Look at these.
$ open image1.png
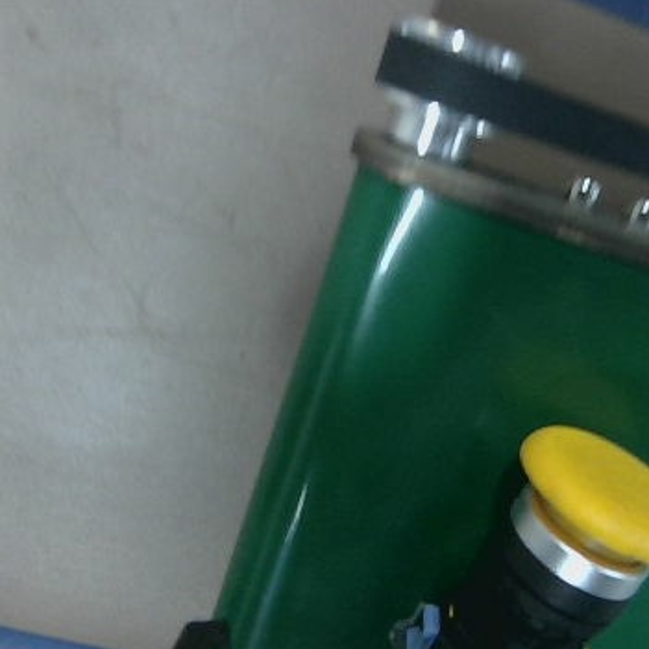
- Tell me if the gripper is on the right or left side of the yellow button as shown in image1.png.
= left
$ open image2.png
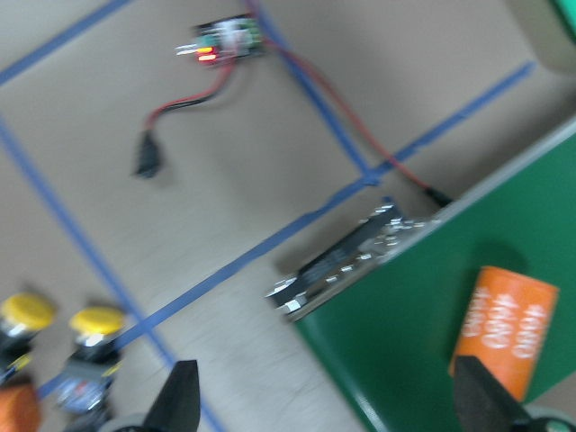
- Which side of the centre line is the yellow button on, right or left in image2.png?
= left
